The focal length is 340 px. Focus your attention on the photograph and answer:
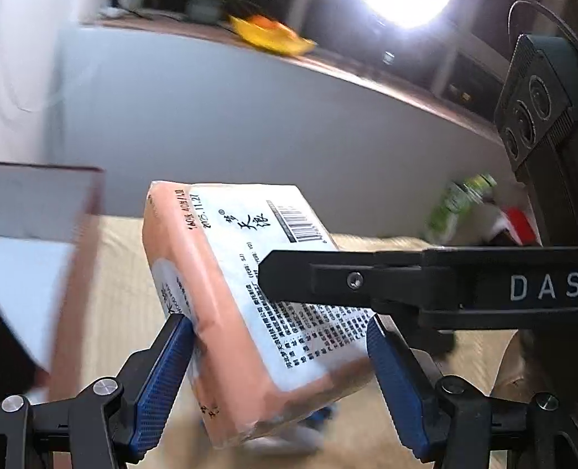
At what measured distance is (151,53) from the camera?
575mm

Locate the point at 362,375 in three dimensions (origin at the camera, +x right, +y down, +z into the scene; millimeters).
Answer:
(29, 56, 125)

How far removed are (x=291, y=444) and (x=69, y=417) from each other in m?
0.229

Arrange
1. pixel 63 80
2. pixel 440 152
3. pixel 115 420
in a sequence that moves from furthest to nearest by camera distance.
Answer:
pixel 440 152 → pixel 63 80 → pixel 115 420

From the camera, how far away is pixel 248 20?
722mm

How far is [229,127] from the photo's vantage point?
72.8 cm

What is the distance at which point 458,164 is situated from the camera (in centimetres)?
99.4

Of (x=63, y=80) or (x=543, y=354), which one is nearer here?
(x=543, y=354)

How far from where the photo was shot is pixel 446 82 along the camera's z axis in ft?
5.365

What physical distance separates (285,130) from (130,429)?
2.511 ft

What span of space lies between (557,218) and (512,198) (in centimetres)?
136.1

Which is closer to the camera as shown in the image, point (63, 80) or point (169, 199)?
point (169, 199)

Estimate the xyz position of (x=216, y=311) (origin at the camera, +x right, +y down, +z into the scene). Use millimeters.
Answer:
(-25, 27, 116)

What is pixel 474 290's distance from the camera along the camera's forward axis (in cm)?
7.2

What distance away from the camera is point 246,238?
0.142 m

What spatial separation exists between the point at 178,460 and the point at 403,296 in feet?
0.754

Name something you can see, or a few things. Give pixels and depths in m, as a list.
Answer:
- white barcode label (244,283): 0.127 m
- grey headboard wall (261,122): 0.742 m

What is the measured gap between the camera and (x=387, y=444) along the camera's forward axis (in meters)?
0.268
